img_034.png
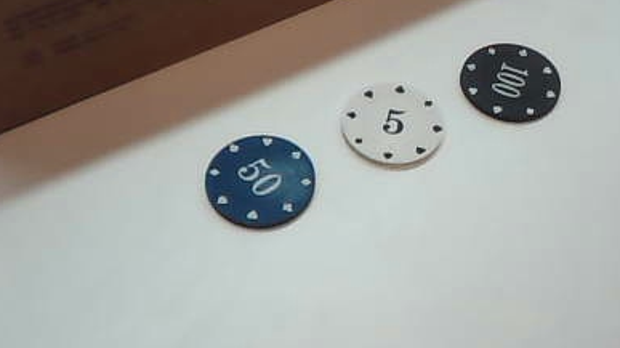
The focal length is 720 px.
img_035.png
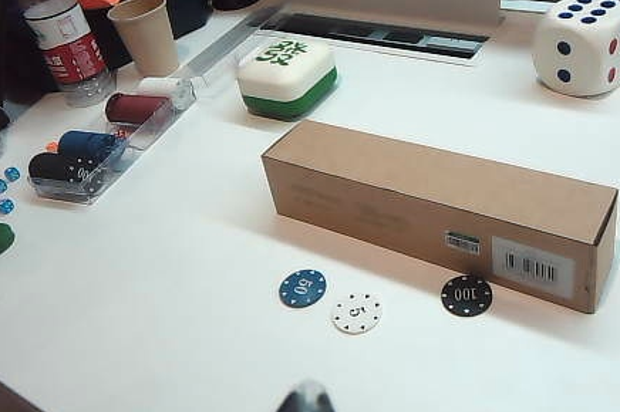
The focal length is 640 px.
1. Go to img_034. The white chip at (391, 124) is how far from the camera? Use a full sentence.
Along the camera's viewing axis, the white chip at (391, 124) is 268 millimeters out.
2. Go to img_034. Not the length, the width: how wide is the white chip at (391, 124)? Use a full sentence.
Edge to edge, the white chip at (391, 124) spans 38 millimeters.
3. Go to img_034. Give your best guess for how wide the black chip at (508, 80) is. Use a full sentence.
For the black chip at (508, 80), the width is 39 millimeters.
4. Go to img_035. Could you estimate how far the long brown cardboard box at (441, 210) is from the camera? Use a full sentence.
The long brown cardboard box at (441, 210) lies at roughly 485 millimeters from the camera.
